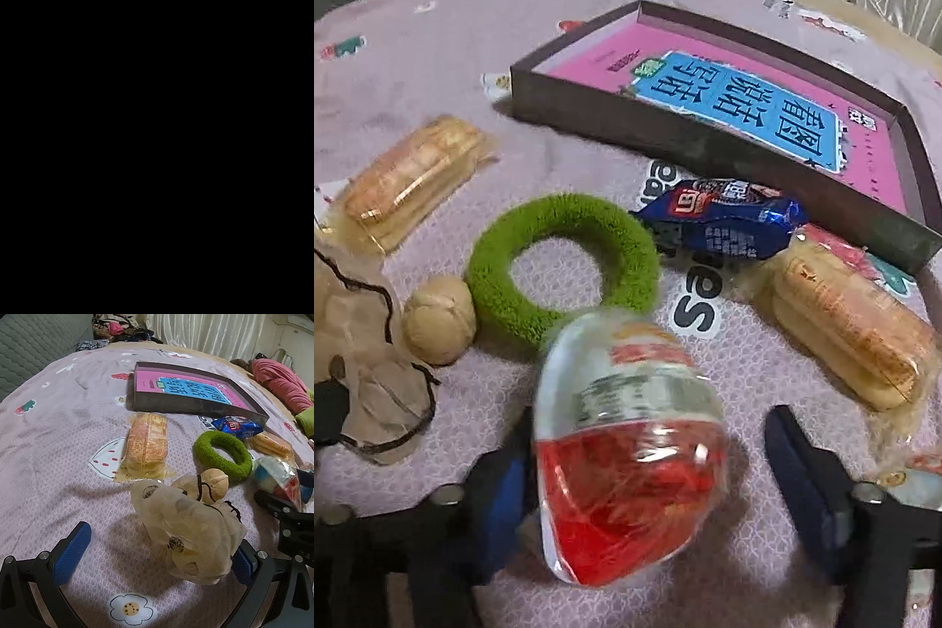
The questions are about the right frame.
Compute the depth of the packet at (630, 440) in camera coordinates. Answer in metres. 0.083 metres.
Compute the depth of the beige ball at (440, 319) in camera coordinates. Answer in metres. 0.129 metres.
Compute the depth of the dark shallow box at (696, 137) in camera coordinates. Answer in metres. 0.215 metres.
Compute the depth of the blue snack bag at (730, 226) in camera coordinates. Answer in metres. 0.159 metres.
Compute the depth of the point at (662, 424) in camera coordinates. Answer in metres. 0.085 metres.
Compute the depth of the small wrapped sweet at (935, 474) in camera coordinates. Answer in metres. 0.090 metres.
